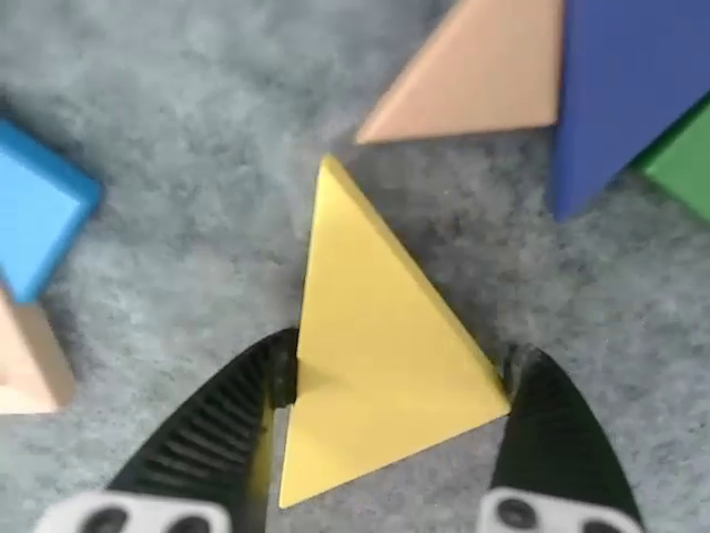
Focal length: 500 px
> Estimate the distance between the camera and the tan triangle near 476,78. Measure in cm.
about 9.2 centimetres
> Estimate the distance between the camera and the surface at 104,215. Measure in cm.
about 12.0 centimetres
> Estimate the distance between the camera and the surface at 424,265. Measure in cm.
about 12.0 centimetres
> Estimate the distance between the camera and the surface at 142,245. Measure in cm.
about 12.3 centimetres
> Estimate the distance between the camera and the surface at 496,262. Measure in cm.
about 11.7 centimetres
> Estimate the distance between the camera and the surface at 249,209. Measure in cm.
about 11.6 centimetres
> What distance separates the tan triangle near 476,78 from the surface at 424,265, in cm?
about 4.4 centimetres
